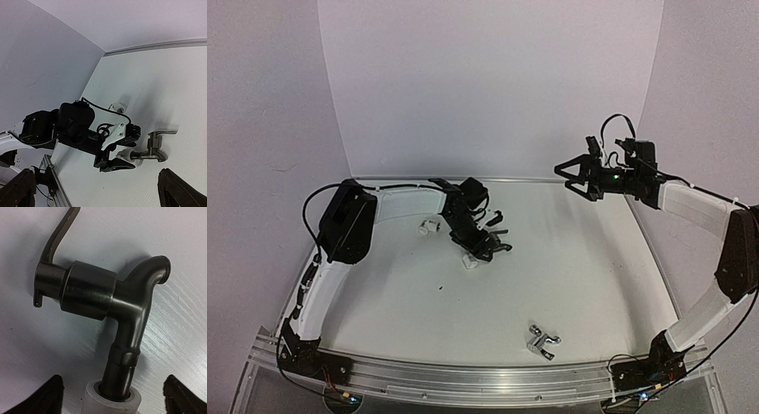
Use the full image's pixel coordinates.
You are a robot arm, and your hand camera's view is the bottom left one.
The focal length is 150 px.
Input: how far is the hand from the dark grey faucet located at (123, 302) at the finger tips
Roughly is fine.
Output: 0.06 m, roughly.
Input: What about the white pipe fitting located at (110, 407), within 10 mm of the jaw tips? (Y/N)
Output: N
